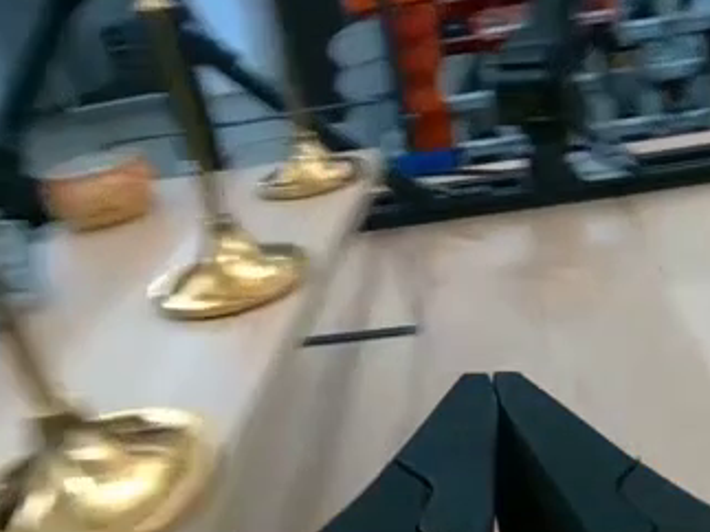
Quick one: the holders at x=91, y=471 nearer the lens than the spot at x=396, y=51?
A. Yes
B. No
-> A
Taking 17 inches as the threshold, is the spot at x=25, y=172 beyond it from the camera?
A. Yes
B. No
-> A
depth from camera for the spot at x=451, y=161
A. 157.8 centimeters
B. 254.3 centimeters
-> B
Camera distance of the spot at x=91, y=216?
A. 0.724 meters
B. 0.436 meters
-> B
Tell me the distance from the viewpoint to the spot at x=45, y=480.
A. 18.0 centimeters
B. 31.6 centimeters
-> A
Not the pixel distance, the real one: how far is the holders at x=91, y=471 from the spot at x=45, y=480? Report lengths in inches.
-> 0.4 inches.
